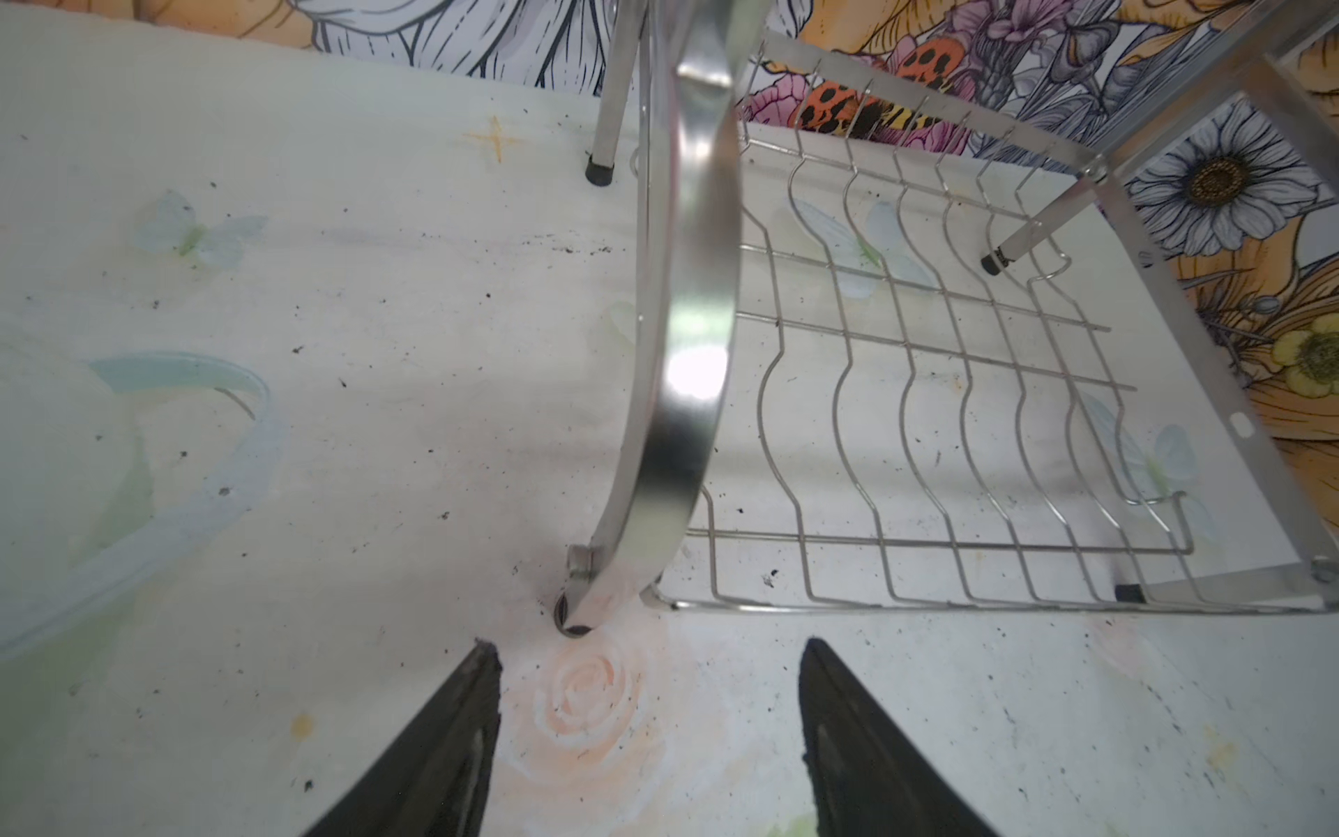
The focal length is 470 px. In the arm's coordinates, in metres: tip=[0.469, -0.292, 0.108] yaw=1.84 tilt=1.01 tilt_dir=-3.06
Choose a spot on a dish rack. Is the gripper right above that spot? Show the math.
Dish rack: at (895, 408)
Where the gripper would land: (577, 681)
Gap right in the image ≈ 0.173 m
Gap up in the image ≈ 0.128 m
Image right, in the arm's axes = (cos(yaw), sin(yaw)) = (cos(1.84), sin(1.84)) = (-0.266, 0.964)
Image up, in the arm's axes = (-sin(yaw), cos(yaw)) = (-0.964, -0.266)
Move = gap right * image right + gap up * image up = 0.173 * (-0.266, 0.964) + 0.128 * (-0.964, -0.266) = (-0.169, 0.133) m
New position = tip + move = (0.469, -0.292) + (-0.169, 0.133) = (0.300, -0.159) m
Length of the move = sqrt((-0.169)^2 + 0.133^2) = 0.215 m
Lined up (within 0.02 m)? 0.215 >= 0.02, so no
